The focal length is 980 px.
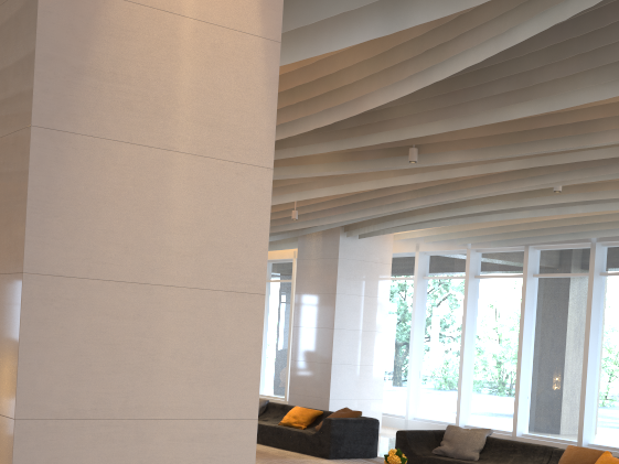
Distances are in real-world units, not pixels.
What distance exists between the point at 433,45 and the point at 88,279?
3379 mm

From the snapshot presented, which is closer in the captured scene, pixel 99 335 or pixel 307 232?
pixel 99 335

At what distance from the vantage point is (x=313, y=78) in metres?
8.10

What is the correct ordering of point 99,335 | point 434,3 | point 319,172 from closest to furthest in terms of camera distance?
1. point 99,335
2. point 434,3
3. point 319,172

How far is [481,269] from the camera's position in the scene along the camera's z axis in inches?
718

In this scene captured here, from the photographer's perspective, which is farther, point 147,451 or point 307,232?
point 307,232

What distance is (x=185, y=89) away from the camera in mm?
4661

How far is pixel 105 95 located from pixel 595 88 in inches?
164

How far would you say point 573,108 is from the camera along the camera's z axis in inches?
339

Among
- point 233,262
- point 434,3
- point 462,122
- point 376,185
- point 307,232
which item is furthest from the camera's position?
point 307,232

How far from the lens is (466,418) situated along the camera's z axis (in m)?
18.0

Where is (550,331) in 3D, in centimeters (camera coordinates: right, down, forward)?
(410, 170, 1677)

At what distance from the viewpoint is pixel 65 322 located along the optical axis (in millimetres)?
4229

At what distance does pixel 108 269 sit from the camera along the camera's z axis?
437cm

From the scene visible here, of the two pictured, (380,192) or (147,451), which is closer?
(147,451)

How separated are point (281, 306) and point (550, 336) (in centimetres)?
803

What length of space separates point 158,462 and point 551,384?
1314 centimetres

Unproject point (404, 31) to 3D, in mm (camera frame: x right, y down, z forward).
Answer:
(648, -1365, 6995)

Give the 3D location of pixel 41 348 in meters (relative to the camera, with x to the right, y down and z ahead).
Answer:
(-1.16, 0.50, 4.15)

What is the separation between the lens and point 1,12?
15.2 ft

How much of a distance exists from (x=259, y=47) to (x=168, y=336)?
1491 millimetres

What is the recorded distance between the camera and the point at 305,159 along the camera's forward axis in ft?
36.1

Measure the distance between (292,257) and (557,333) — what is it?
7.70 meters
